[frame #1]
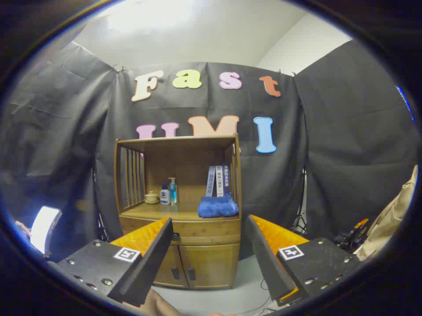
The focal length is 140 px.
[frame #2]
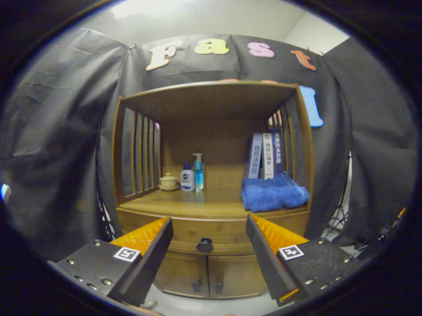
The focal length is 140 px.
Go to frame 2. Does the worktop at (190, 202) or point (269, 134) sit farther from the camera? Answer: Point (269, 134) is farther.
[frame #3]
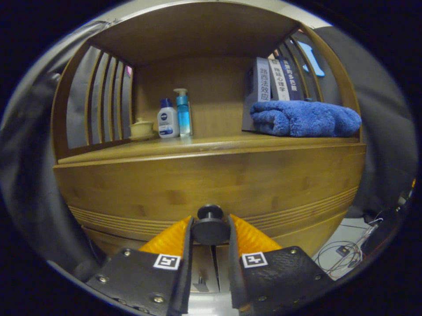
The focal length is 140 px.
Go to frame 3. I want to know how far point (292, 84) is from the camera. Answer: Depth: 28.8 cm.
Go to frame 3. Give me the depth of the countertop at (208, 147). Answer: Roughly 13.7 cm from the viewpoint.
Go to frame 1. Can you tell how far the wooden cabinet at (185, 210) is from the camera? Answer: The wooden cabinet at (185, 210) sits about 67.2 cm away.
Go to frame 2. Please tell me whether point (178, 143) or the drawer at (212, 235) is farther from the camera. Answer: Point (178, 143) is further.
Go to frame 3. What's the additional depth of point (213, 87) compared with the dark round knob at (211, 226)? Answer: It's 35.0 cm farther away.
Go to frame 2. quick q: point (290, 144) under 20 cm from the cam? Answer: No.
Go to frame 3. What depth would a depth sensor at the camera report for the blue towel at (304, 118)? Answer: That's 14.7 cm.
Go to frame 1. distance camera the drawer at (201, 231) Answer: About 51.9 cm from the camera.
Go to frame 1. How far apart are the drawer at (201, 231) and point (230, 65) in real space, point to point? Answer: Straight line: 150.6 cm.
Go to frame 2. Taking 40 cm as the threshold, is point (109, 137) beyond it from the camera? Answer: Yes.
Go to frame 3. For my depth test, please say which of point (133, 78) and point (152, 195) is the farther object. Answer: I'd go with point (133, 78).
